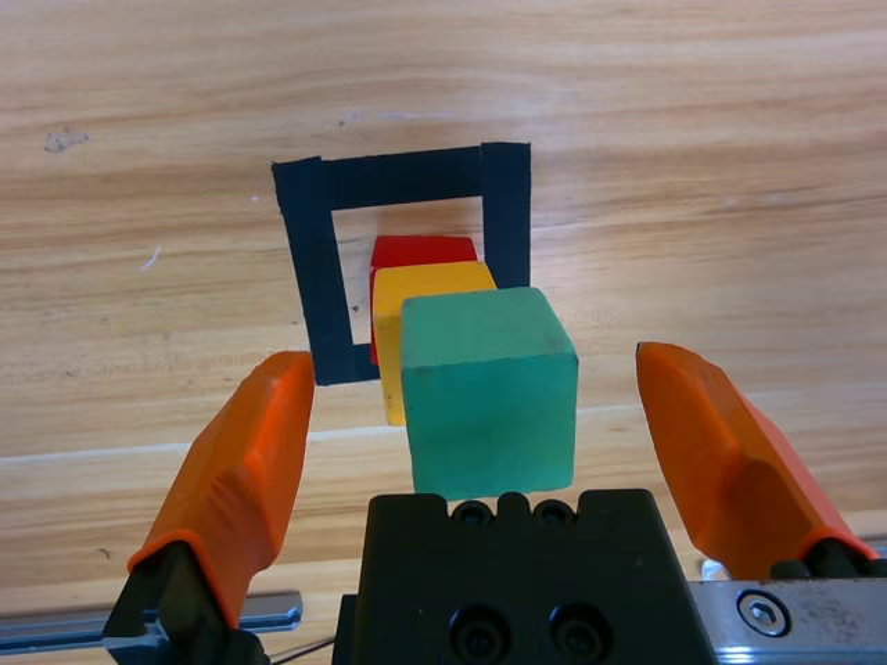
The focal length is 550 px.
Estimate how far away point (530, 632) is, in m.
0.062
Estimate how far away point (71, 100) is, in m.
0.200
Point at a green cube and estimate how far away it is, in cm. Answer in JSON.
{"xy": [488, 356], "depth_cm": 11.7}
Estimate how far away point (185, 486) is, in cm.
9.1
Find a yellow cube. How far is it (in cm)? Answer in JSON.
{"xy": [398, 284], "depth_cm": 18.0}
